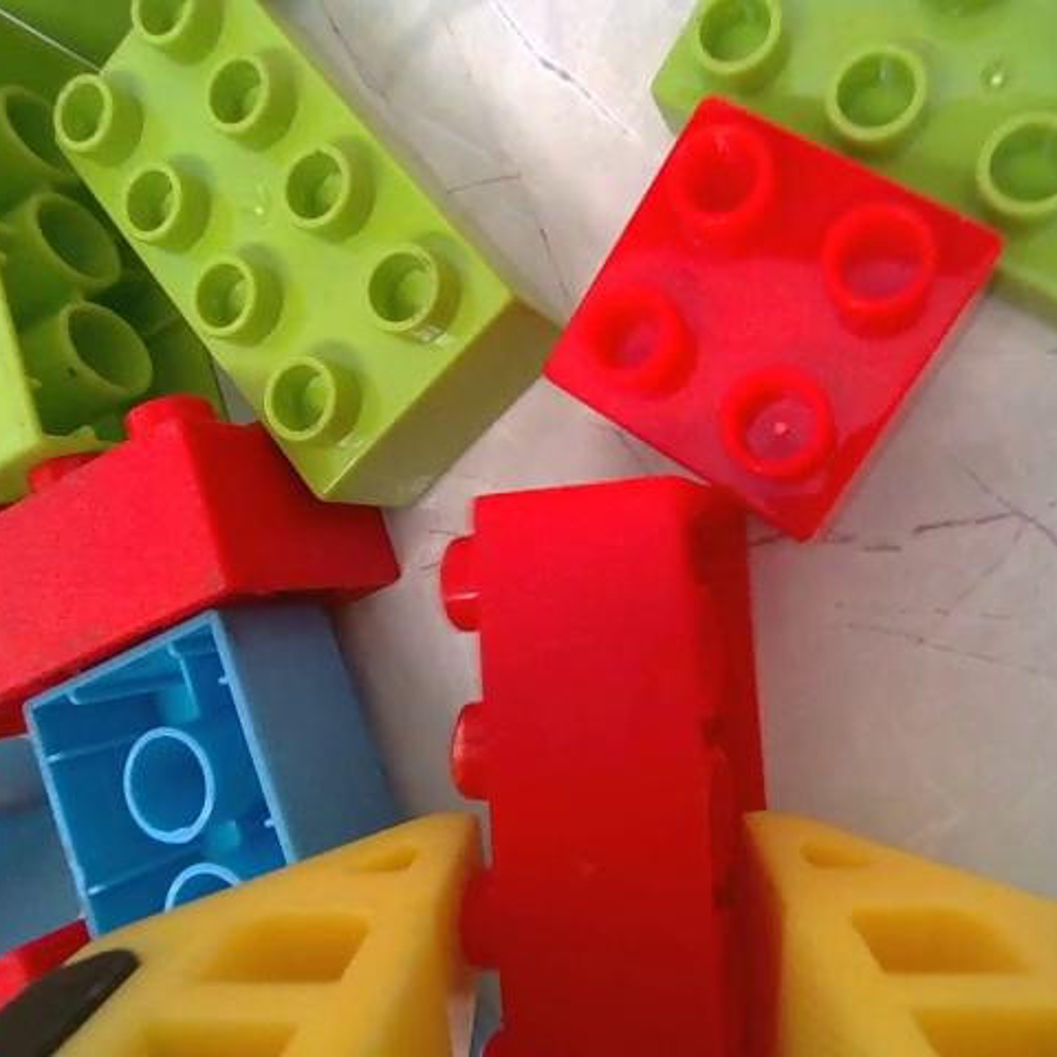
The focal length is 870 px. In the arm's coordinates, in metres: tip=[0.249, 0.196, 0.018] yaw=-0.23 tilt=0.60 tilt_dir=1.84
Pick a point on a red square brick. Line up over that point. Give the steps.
Red square brick: at (780, 309)
Where the gripper would land: (609, 858)
Offset right in the picture ≈ 0.020 m
Offset up in the picture ≈ 0.055 m
Picture right, in the arm's axes = (cos(yaw), sin(yaw)) = (cos(-0.23), sin(-0.23)) = (0.974, -0.228)
Picture up, in the arm's axes = (-sin(yaw), cos(yaw)) = (0.228, 0.974)
Move = offset right × picture right + offset up × picture up = 0.020 × (0.974, -0.228) + 0.055 × (0.228, 0.974) = (0.032, 0.049) m
New position = tip + move = (0.249, 0.196) + (0.032, 0.049) = (0.281, 0.245) m
Distance to move = √(0.032² + 0.049²) = 0.059 m
Lined up before moving (within 0.02 m)? 0.059 ≥ 0.02, so no
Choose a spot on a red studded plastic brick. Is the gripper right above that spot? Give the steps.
Red studded plastic brick: at (606, 729)
Where the gripper would land: (609, 858)
Offset right in the picture ≈ 0.006 m
Offset up in the picture ≈ 0.018 m
Picture right, in the arm's axes = (cos(yaw), sin(yaw)) = (cos(-0.23), sin(-0.23)) = (0.974, -0.228)
Picture up, in the arm's axes = (-sin(yaw), cos(yaw)) = (0.228, 0.974)
Move = offset right × picture right + offset up × picture up = 0.006 × (0.974, -0.228) + 0.018 × (0.228, 0.974) = (0.010, 0.016) m
New position = tip + move = (0.249, 0.196) + (0.010, 0.016) = (0.259, 0.212) m
Distance to move = √(0.010² + 0.016²) = 0.019 m
Lined up (within 0.02 m)? 0.019 < 0.02, so yes
